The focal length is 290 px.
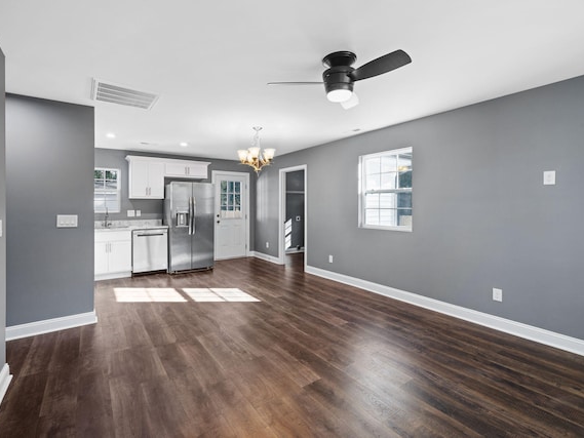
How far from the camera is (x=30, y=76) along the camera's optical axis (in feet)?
8.10

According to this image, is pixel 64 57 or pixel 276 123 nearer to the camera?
pixel 64 57

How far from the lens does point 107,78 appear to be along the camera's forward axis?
255cm

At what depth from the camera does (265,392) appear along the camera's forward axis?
2019 mm

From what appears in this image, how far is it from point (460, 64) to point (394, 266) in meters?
2.65

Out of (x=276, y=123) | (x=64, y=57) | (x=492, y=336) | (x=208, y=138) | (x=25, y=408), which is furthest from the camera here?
(x=208, y=138)

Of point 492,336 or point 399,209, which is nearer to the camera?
point 492,336

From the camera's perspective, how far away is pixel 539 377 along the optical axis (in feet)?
7.48

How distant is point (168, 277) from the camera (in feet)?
17.4

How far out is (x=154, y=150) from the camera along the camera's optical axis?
232 inches

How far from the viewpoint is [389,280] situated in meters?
4.24

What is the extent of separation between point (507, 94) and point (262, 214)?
5244mm

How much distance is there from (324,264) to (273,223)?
75.1 inches

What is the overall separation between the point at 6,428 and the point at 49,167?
7.84ft

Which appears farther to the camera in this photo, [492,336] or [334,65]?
[492,336]

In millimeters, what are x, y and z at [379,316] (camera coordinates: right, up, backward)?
(1039, -1169, -3464)

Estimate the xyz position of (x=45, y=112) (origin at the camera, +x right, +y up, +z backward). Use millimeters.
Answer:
(-2618, 1132, -2949)

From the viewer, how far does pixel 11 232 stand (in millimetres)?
2773

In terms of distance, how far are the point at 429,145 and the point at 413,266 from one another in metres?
1.61

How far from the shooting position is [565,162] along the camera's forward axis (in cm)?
275

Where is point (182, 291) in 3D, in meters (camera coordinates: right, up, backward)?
(-1.72, -1.14, -4.40)

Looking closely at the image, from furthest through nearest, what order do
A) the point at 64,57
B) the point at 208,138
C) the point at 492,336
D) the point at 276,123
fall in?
the point at 208,138, the point at 276,123, the point at 492,336, the point at 64,57

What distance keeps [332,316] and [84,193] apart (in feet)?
10.4
